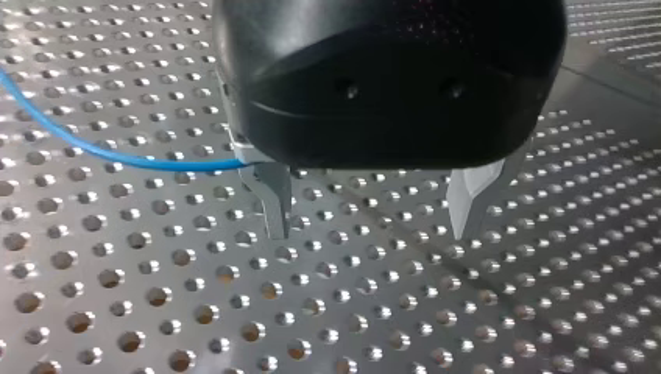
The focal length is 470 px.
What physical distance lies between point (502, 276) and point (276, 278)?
0.12 m

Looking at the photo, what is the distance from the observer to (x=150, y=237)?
0.665 ft

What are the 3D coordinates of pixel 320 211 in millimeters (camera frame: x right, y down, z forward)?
(-8, 5, 237)

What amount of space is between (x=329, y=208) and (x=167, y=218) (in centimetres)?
7.7

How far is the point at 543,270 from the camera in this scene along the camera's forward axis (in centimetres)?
25.6

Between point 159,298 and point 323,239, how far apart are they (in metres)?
0.08

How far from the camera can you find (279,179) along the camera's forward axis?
0.15m

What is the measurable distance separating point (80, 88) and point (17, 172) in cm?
6.2

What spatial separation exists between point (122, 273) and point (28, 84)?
12.1cm

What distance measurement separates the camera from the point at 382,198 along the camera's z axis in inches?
9.96

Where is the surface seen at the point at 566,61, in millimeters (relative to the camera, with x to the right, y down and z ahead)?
(201, -122, 413)

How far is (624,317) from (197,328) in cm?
21.6

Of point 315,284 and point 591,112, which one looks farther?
point 591,112

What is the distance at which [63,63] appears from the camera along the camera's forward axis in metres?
0.25

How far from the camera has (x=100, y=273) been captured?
188 mm

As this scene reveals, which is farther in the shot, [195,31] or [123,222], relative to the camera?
[195,31]

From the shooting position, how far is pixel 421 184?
0.879 feet

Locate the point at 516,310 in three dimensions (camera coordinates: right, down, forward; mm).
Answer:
(88, 53, 231)

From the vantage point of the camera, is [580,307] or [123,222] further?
[580,307]

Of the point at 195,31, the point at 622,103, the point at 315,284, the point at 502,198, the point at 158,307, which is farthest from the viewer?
the point at 622,103

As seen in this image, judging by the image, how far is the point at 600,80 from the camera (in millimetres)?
410

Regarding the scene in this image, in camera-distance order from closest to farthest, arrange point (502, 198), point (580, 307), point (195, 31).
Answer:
point (580, 307) → point (502, 198) → point (195, 31)

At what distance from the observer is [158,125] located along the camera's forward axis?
242 mm
